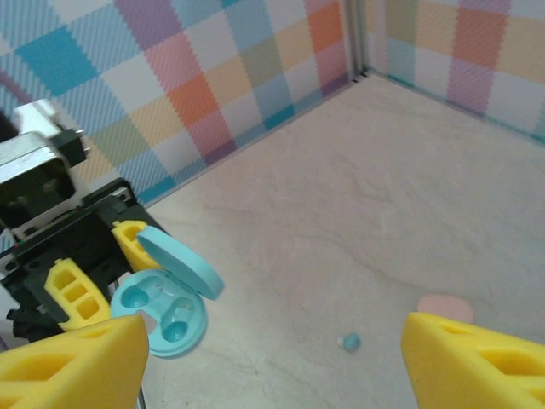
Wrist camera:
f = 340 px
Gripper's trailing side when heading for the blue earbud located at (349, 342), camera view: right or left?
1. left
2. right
1

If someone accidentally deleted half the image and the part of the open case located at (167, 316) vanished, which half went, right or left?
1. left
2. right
1

